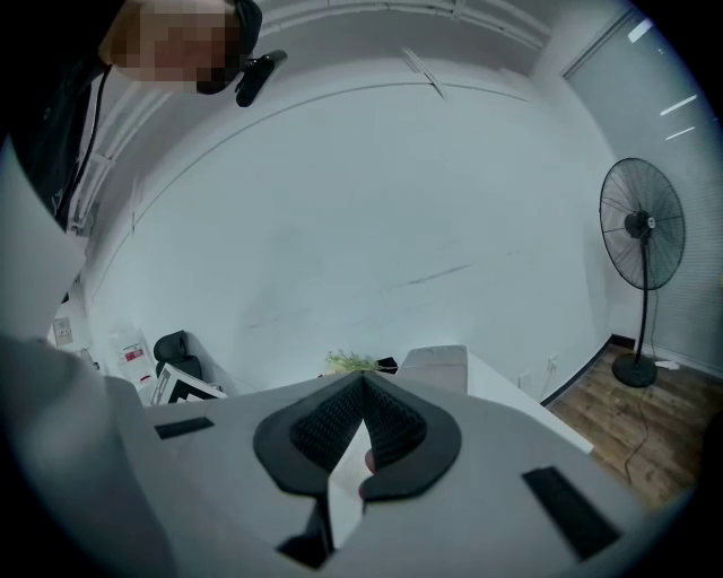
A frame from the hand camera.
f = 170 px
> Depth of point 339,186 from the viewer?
About 653 millimetres.
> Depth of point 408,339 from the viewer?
About 678 millimetres.
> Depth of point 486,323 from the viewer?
About 662 millimetres.
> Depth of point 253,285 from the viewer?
About 690 millimetres.
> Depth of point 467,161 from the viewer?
About 623 millimetres.
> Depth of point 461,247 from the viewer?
About 650 millimetres.
